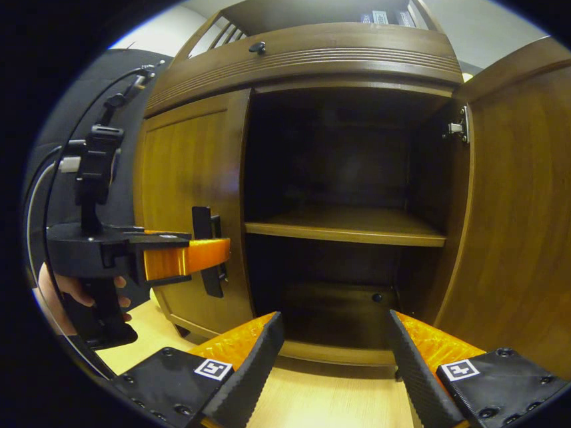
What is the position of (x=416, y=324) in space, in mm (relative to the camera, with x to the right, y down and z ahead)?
(77, 78, 96)

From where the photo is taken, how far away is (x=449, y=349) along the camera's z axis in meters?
0.062

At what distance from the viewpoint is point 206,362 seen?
72mm

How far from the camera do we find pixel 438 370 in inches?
1.86

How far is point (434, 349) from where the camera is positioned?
0.068 metres

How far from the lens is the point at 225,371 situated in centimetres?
6.7

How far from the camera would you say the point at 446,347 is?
6.5 cm

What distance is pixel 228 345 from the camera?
0.098 meters

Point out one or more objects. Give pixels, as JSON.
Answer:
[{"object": "pale floor", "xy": [322, 415]}, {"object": "small knob", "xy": [256, 47]}, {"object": "shoe cabinet", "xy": [308, 48]}, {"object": "wooden shelf", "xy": [345, 225]}]

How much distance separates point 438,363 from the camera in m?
0.055
